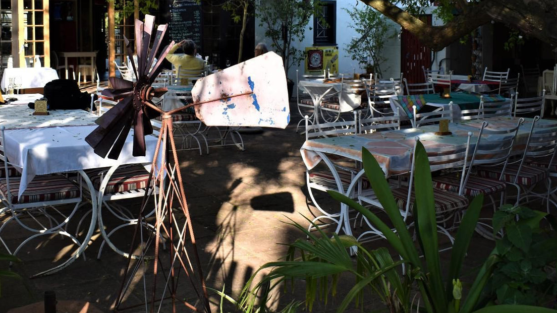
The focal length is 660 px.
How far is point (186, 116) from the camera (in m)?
7.801
